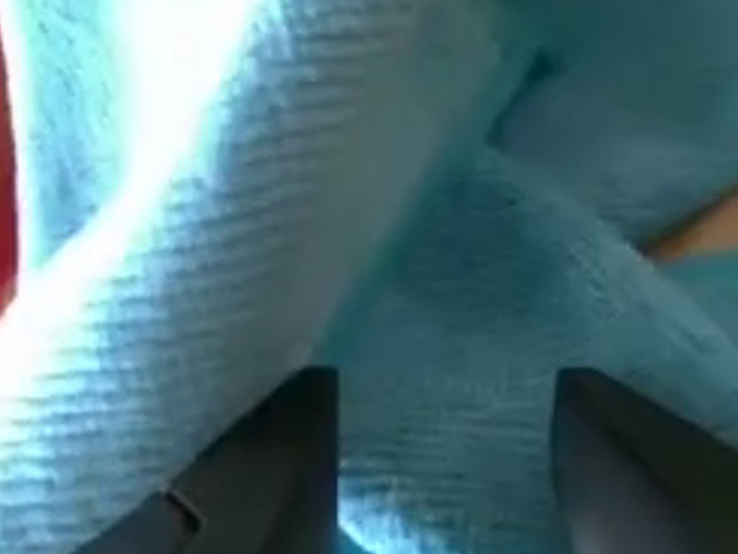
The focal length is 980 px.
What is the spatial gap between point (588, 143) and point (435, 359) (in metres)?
0.046

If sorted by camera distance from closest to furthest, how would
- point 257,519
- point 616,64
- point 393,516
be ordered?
point 257,519 → point 393,516 → point 616,64

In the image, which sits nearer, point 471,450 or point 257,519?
point 257,519

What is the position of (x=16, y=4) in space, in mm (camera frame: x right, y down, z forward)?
(-41, -31, 111)

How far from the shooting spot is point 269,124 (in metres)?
0.086

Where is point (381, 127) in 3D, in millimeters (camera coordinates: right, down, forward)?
(1, -16, 104)

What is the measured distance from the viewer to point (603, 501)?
3.51 inches

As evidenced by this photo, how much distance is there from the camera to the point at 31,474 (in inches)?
3.12

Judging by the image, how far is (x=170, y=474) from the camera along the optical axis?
0.272 ft

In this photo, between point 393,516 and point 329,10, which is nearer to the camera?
point 329,10

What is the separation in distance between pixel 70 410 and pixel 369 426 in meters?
0.042

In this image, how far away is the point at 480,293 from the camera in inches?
4.82

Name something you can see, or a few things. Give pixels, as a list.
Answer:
- teal towel [396,176]

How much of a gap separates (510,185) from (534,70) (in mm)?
26

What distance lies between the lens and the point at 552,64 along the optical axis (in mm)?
144

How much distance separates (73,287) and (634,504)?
51 mm

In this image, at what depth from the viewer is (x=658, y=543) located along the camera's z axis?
0.257 ft

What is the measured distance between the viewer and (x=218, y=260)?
84 millimetres
